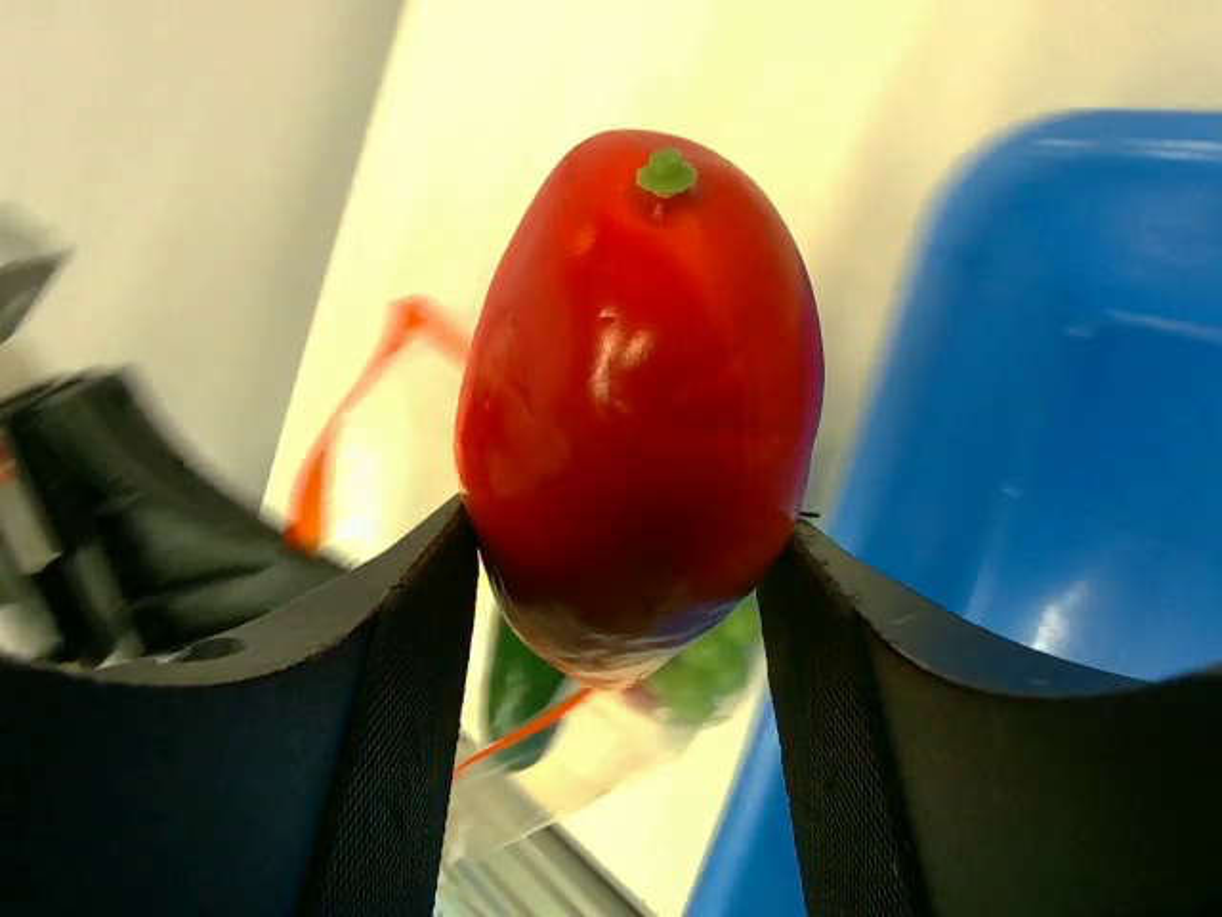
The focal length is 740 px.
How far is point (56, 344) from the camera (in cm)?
59.7
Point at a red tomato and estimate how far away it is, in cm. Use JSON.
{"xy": [642, 402], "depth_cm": 9.7}
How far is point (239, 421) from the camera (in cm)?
73.0
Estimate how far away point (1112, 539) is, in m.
0.322
